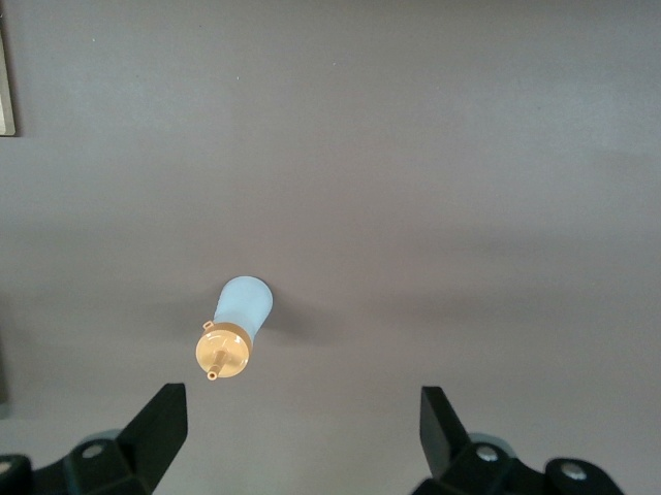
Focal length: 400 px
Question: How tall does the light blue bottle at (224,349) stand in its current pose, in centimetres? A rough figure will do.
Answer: 18

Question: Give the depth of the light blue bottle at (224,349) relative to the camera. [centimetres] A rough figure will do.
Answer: 39

